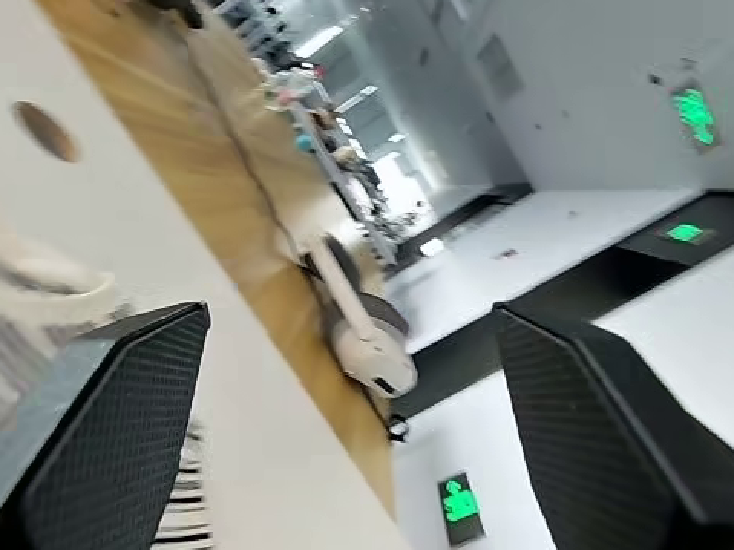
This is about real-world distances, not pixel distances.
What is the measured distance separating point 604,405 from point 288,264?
654mm

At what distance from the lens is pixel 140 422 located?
73 millimetres

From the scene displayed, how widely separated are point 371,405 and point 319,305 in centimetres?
17.0

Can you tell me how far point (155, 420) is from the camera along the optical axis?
7.9cm

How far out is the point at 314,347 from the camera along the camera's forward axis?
60.3 cm

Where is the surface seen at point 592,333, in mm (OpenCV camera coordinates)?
(36, 9, 75)

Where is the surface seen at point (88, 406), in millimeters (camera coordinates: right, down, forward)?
(-37, 17, 60)

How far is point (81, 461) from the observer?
0.059m

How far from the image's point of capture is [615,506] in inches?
2.41

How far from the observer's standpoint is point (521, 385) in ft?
0.296

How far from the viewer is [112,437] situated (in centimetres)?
6.5

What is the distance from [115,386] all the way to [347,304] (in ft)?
1.785

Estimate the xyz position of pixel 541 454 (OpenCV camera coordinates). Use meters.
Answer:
(0.031, 0.032, 0.082)

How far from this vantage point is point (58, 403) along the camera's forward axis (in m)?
0.060

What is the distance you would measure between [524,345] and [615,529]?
3.3cm

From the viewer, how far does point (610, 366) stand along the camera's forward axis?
0.067 m
